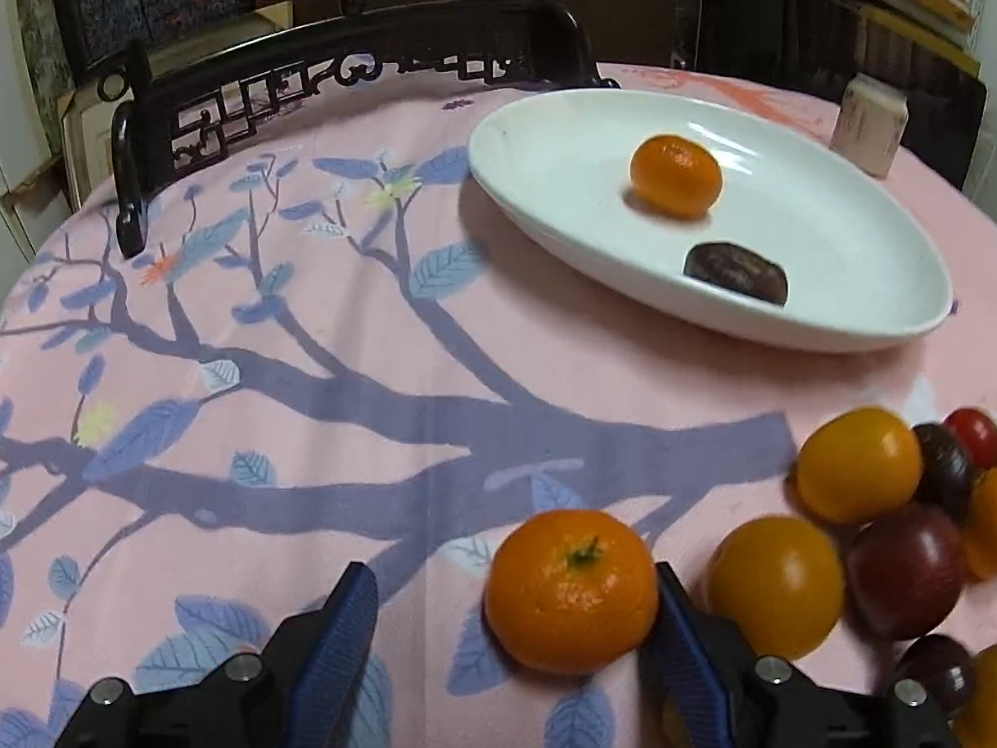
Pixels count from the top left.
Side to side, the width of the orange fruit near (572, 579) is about 0.037 m.
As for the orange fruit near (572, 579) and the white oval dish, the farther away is the white oval dish.
